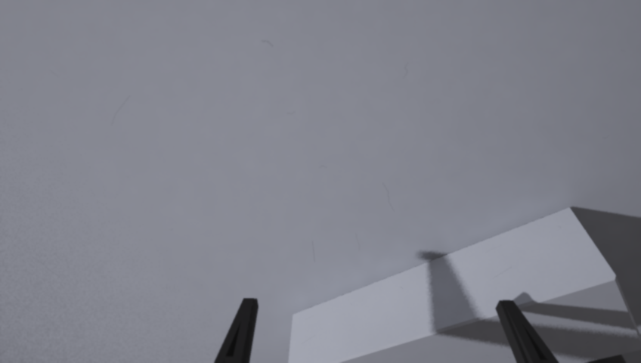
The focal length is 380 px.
the box @ 466,298 vs point 29,339 closest ... the box @ 466,298
point 386,129 depth value ... 11 centimetres
point 540,110 depth (from camera) ... 11 centimetres
point 44,72 vs point 549,191 closest ... point 44,72
the box @ 466,298 to point 549,191 dist ... 5 centimetres
depth reading for point 619,135 ... 11 centimetres
real distance point 386,129 to point 29,339 ... 23 centimetres
viewer distance to point 307,27 ... 10 centimetres
